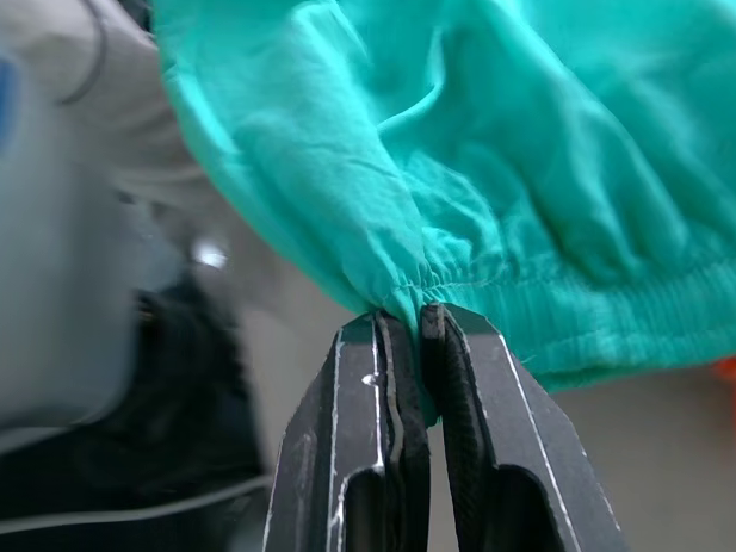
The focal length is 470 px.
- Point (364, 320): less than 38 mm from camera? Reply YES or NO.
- NO
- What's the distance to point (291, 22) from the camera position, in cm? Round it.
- Point (291, 22) sits about 13 cm away.
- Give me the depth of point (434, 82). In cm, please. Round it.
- I'd estimate 13 cm.
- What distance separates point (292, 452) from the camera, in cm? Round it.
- Point (292, 452) sits about 6 cm away.
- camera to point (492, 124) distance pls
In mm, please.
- Roughly 123 mm.
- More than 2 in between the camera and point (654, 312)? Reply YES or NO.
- YES
